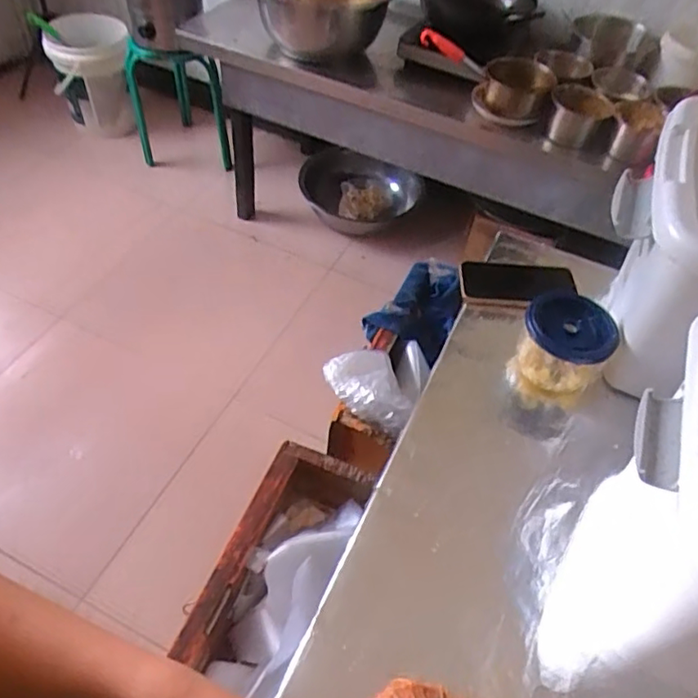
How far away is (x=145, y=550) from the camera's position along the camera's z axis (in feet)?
5.069

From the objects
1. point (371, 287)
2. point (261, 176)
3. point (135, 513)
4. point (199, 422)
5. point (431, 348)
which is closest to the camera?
point (431, 348)

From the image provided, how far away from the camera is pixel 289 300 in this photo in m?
2.047

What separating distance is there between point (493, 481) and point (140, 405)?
1446 mm

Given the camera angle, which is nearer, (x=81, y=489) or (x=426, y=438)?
(x=426, y=438)

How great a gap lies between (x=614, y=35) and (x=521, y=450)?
1.747m

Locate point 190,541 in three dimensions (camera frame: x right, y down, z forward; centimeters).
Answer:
(-42.4, 51.6, 158.7)

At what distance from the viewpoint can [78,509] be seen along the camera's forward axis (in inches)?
63.56

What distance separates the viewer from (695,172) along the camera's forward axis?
616 millimetres

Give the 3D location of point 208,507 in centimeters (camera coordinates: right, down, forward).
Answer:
(-38.6, 43.3, 162.0)

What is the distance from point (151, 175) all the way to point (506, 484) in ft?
7.833

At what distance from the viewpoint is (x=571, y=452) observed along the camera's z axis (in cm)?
68.1

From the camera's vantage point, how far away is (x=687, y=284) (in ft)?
1.844

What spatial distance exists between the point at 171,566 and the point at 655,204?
142.0 centimetres

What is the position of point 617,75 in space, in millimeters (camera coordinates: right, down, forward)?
(788, -802, 1738)

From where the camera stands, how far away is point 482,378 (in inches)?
29.40

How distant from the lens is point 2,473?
5.559 ft

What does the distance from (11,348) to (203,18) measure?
1.311 metres

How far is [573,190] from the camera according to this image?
1.714m

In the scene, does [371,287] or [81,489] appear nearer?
[81,489]

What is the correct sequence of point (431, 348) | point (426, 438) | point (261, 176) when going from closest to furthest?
point (426, 438), point (431, 348), point (261, 176)

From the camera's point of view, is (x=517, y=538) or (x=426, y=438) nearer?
(x=517, y=538)

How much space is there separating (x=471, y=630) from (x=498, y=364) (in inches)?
13.23
